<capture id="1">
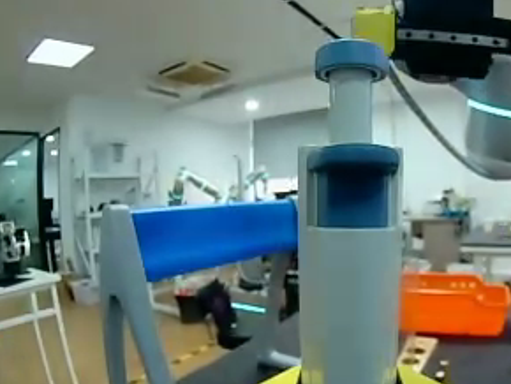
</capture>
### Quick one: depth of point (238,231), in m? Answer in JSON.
{"answer_m": 0.4}

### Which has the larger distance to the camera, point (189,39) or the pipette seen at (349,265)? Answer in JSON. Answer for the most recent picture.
{"answer": "point (189,39)"}

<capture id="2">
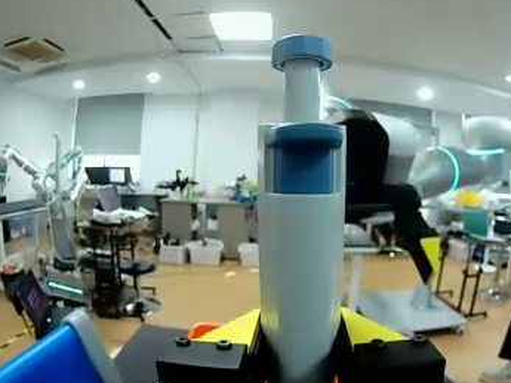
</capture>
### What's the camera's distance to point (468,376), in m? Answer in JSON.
{"answer_m": 1.3}

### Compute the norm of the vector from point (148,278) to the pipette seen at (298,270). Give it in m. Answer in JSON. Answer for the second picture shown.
{"answer_m": 3.4}

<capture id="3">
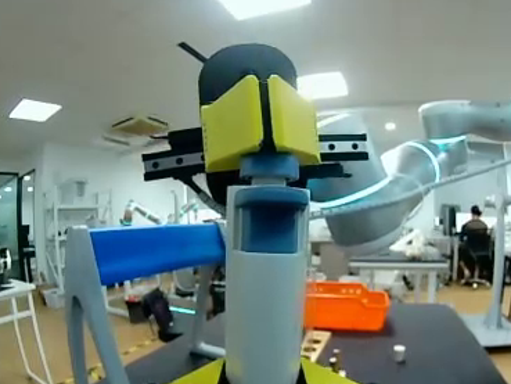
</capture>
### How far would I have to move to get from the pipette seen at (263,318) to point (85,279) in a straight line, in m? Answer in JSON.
{"answer_m": 0.3}

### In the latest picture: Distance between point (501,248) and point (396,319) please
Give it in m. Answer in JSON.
{"answer_m": 2.1}

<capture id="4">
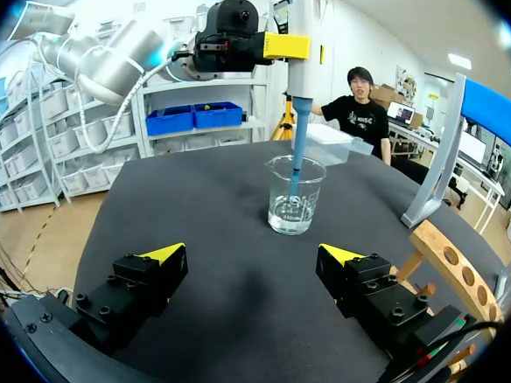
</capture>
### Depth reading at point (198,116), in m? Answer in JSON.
{"answer_m": 1.4}

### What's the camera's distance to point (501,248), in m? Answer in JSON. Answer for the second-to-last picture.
{"answer_m": 1.8}

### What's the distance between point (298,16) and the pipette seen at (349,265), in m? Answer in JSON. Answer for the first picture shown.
{"answer_m": 3.4}

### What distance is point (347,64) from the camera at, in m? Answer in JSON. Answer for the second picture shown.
{"answer_m": 3.6}

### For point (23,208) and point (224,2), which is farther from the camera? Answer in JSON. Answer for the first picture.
{"answer": "point (23,208)"}

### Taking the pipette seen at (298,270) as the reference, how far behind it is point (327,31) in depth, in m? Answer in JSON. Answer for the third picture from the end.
{"answer_m": 2.9}

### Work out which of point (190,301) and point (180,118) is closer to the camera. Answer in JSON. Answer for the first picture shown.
{"answer": "point (190,301)"}

